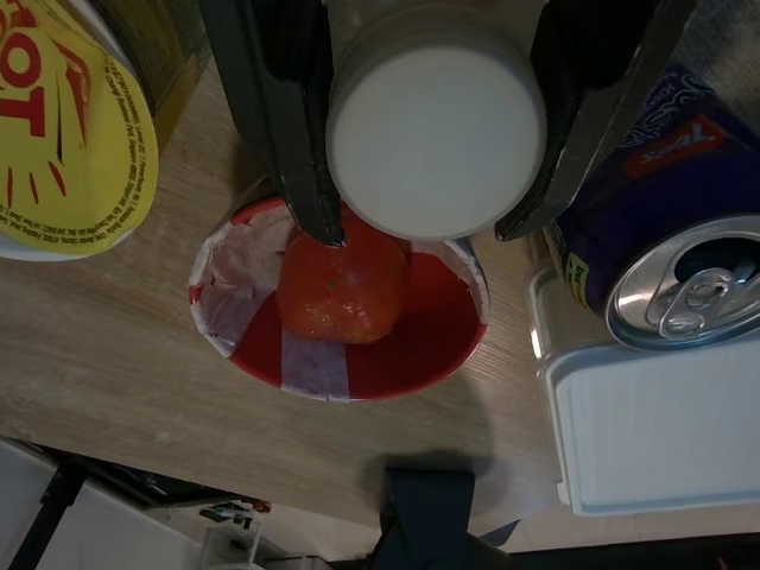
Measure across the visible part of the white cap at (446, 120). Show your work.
Physical size ≈ 3.3 cm
Endpoints: (327, 120), (545, 120)
Size in pixels = 545 - 327 = 218 px
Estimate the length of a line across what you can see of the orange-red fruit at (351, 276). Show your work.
Physical size ≈ 6.5 cm
Endpoints: (280, 267), (408, 284)
Size in pixels = √((408 - 280)² + (284 - 267)²) = 129 px
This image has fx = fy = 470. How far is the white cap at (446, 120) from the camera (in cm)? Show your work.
Distance = focal length · physical size / size in pixels = 470 · 3.3 / 218 = 7.1 cm
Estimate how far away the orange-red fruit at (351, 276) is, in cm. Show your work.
Distance = focal length · physical size / size in pixels = 470 · 6.5 / 129 = 23.7 cm
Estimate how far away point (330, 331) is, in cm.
24.5
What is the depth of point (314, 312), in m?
0.239
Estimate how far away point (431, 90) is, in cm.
6.8
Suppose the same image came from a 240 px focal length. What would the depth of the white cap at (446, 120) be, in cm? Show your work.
Distance = focal length · physical size / size in pixels = 240 · 3.3 / 218 = 3.6 cm
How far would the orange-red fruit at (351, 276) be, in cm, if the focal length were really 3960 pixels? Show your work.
Distance = focal length · physical size / size in pixels = 3960 · 6.5 / 129 = 199.5 cm
